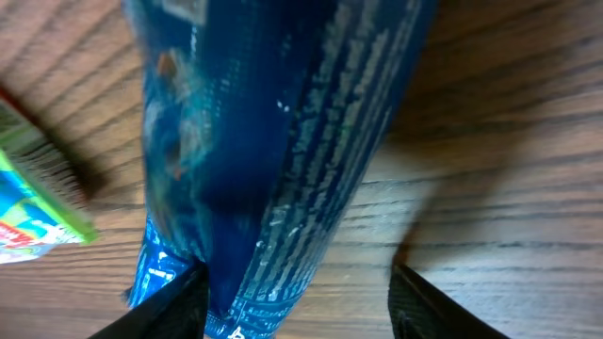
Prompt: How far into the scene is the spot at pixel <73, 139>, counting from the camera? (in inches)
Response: 4.2 inches.

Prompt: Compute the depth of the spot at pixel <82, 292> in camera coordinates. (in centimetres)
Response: 17.5 centimetres.

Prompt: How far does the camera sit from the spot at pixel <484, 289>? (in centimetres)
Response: 9.1 centimetres.

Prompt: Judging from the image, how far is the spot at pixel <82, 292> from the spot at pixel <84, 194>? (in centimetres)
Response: 8.9 centimetres.

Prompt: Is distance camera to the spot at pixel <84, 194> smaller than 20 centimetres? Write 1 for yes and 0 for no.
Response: 1

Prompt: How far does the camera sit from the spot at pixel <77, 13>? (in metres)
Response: 0.080 metres.

